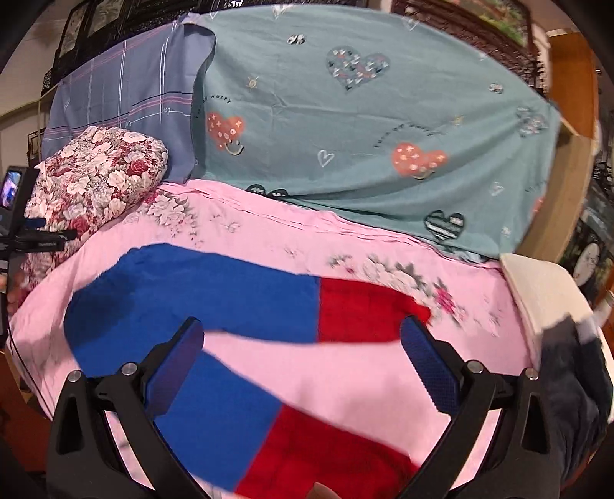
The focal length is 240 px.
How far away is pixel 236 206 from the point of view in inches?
26.27

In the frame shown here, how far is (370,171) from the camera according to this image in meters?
0.622

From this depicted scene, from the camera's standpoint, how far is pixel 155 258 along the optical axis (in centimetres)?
42.4

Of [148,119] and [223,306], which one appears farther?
[148,119]

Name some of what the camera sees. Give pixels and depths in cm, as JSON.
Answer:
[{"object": "pants", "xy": [215, 298], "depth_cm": 39.0}, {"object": "bed", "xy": [479, 345], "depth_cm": 40.1}]

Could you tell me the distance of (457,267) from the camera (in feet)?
1.967

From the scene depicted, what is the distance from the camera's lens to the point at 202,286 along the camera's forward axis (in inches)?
16.00

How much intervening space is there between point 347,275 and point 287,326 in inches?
7.82

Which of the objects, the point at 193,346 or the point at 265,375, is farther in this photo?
the point at 265,375

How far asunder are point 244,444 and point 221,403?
0.064 metres

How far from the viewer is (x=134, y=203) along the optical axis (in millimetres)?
604

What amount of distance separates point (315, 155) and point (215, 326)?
0.527m

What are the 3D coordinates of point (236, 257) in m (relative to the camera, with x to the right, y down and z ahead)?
(-0.147, 0.014, 0.504)

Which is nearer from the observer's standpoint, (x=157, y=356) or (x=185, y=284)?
(x=157, y=356)

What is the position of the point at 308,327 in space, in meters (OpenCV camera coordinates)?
(0.008, 0.128, 0.380)

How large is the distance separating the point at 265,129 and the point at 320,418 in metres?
0.708

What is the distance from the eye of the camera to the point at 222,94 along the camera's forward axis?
58.7cm

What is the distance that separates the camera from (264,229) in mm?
602
